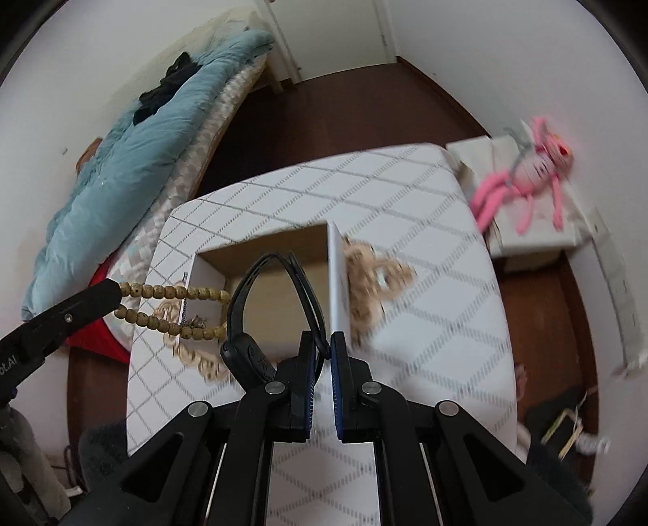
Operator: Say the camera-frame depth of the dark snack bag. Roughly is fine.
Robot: I don't see any dark snack bag in this image.
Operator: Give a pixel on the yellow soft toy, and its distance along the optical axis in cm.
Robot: I can't find the yellow soft toy in this picture.
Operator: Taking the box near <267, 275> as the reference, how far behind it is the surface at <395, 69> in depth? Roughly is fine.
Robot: roughly 110 centimetres
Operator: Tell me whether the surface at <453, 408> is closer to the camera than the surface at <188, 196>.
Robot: yes
